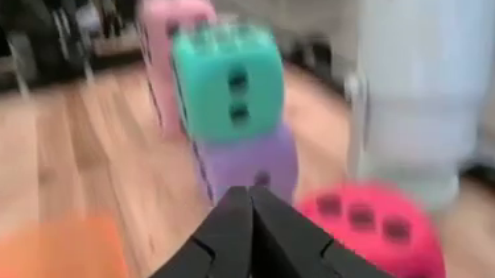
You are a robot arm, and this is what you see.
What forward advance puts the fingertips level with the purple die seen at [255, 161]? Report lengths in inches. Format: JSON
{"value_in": 9.4}

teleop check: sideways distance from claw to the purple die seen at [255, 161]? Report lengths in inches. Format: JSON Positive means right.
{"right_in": 1.1}

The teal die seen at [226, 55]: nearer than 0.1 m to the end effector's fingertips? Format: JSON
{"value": false}

